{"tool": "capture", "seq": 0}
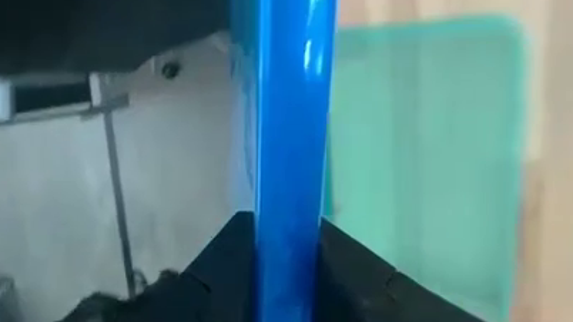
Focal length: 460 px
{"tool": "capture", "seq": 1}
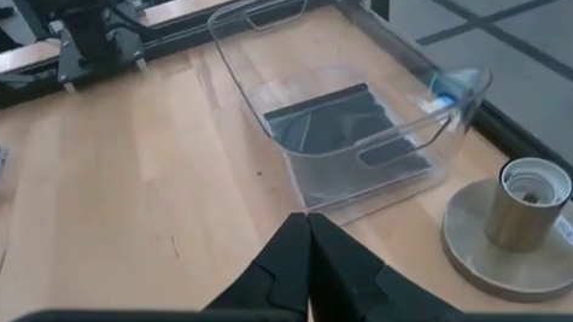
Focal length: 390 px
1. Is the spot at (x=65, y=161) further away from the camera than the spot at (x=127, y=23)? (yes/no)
No.
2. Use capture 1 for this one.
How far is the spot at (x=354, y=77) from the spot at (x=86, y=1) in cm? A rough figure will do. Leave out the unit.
36
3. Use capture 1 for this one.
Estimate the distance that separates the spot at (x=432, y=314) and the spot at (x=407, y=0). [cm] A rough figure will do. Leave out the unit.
273
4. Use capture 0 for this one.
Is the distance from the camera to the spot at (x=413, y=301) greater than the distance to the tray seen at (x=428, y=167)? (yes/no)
No.
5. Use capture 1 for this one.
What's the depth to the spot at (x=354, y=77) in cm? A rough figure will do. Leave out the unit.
49
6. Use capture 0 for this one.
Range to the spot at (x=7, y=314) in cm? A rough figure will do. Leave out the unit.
299
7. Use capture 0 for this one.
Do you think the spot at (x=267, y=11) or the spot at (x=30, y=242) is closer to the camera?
spot at (x=267, y=11)
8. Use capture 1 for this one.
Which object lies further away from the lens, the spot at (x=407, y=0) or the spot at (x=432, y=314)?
spot at (x=407, y=0)
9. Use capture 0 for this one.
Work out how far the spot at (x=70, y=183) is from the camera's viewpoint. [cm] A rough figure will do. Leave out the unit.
236
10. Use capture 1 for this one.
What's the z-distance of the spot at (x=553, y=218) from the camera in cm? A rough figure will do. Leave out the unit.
26
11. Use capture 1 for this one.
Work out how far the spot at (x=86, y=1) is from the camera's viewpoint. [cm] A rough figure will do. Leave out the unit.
50
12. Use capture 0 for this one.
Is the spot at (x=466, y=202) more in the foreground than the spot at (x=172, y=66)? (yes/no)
Yes.
